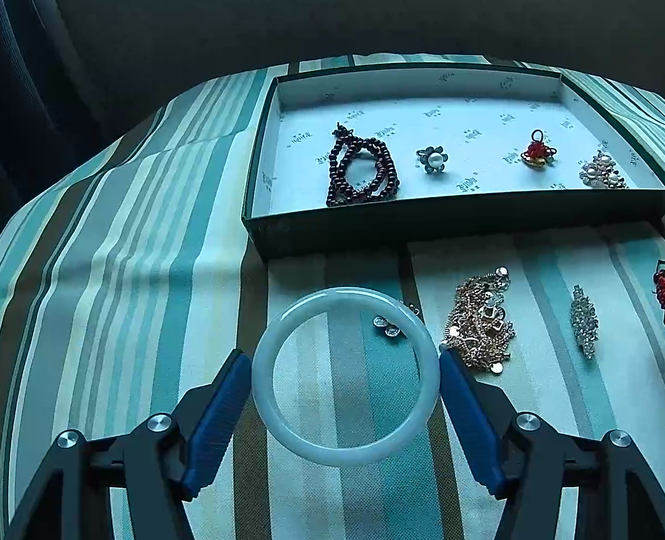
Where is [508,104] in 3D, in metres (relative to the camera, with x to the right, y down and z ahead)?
(0.186, -0.178, 0.294)

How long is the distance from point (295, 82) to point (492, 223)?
0.791 ft

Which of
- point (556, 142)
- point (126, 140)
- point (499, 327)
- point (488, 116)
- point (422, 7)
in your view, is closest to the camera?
point (499, 327)

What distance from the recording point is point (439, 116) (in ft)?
0.931

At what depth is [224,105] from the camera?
390 millimetres

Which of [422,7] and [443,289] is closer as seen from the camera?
[443,289]

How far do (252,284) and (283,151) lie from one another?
133 mm

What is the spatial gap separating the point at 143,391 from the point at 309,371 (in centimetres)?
9.6

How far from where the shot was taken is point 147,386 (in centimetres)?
16.1

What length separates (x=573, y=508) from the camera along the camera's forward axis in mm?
96

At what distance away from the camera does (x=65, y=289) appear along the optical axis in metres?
0.211

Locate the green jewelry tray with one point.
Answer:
(456, 225)

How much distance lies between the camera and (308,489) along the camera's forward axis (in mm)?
125

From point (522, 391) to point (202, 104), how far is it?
0.483 meters

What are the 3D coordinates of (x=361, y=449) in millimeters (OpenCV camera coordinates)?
(10, 63, 106)

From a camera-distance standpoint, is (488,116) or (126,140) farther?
(126,140)

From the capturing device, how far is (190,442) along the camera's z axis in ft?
0.230

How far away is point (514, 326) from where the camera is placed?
158 millimetres
